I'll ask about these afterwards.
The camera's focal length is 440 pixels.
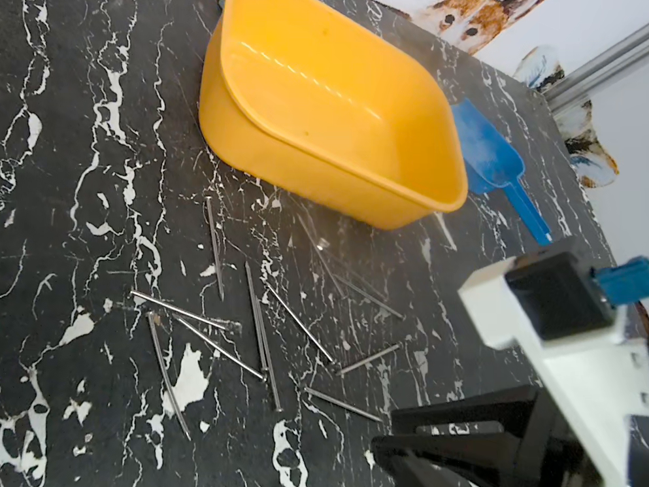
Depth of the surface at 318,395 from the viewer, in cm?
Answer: The depth is 31.7cm.
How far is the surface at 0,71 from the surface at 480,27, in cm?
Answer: Straight line: 67.5cm.
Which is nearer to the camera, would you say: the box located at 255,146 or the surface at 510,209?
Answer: It's the box located at 255,146.
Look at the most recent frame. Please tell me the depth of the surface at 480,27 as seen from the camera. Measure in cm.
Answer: Maybe 73.4cm.
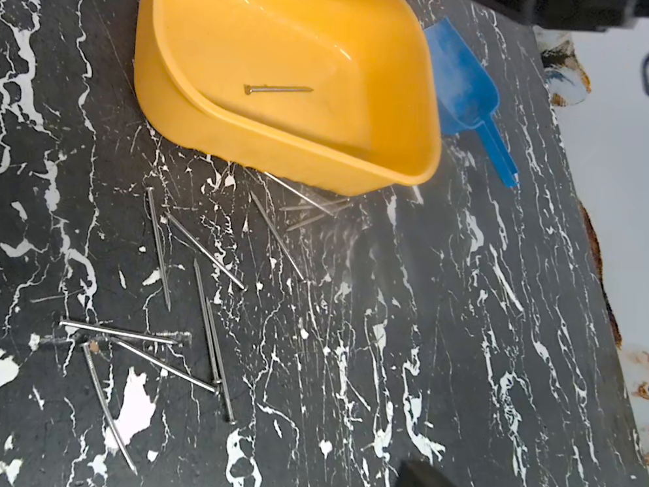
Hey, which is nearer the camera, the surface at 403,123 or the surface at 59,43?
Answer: The surface at 59,43, by the look of it.
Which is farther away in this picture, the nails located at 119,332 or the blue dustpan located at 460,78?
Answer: The blue dustpan is deeper.
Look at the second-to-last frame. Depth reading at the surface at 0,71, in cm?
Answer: I'd estimate 24.2cm.
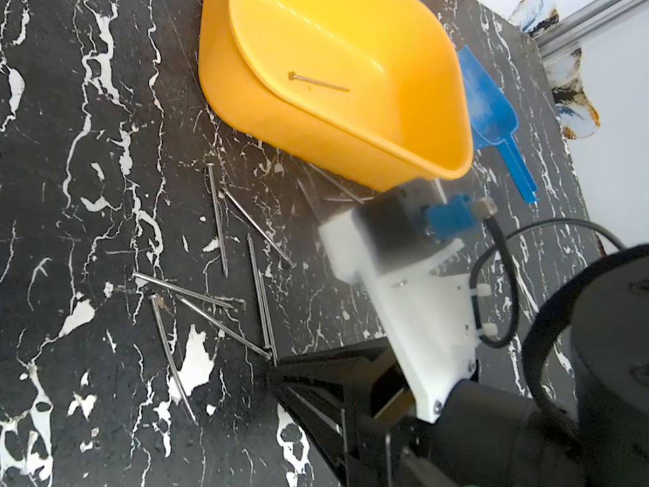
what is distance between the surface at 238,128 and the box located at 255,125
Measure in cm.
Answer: Estimated: 1.3cm.
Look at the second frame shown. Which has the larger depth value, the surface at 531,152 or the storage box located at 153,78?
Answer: Looks like the surface at 531,152.
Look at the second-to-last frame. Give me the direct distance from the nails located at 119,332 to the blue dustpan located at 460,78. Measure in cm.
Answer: I'd say 47.4cm.
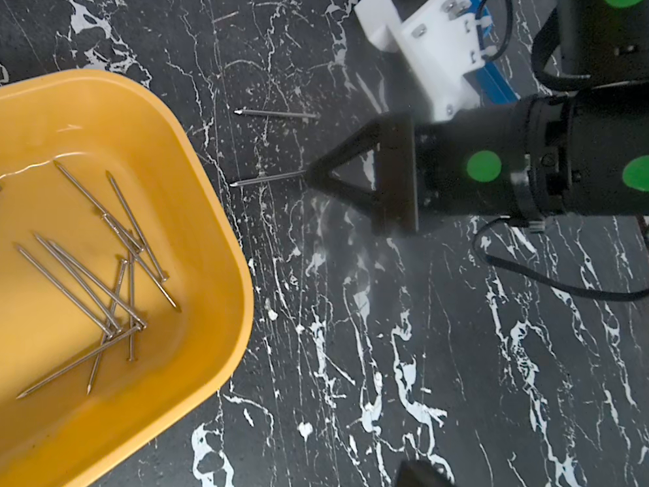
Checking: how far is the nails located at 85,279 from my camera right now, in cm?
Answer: It's about 22.7cm away.
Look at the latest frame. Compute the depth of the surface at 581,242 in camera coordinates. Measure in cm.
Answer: It's roughly 54.5cm from the lens.
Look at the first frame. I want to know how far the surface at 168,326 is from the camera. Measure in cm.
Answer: The surface at 168,326 sits about 26.0cm away.
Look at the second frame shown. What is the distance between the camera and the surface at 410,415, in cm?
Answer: It's about 38.6cm away.
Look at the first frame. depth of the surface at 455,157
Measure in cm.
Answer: Looks like 43.5cm.
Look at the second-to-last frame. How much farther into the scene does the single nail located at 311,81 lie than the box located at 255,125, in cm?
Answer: The single nail located at 311,81 is farther by 8.3cm.
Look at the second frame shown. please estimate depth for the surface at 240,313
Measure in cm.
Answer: Close to 29.2cm.
